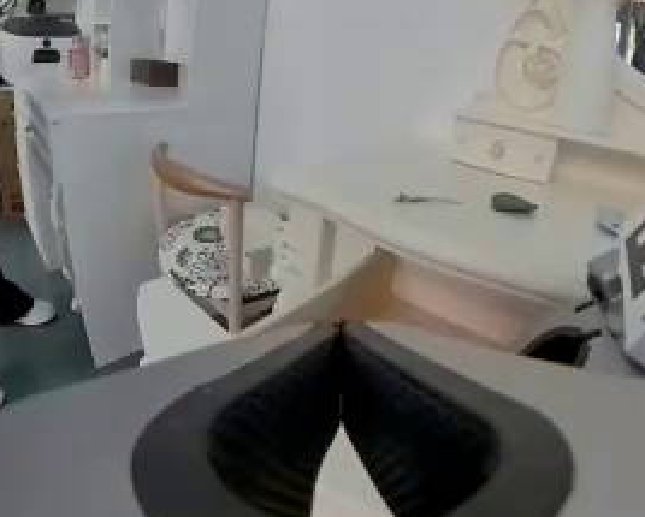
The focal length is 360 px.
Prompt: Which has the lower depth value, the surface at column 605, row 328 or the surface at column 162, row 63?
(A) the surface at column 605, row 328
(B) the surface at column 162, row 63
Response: (A)

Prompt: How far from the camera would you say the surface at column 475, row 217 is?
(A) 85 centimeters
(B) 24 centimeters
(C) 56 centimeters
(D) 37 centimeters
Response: (D)

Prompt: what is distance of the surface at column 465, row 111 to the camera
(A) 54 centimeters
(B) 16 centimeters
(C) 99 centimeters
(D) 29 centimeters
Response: (A)

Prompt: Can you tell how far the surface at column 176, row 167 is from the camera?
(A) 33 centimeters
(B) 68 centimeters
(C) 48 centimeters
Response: (B)

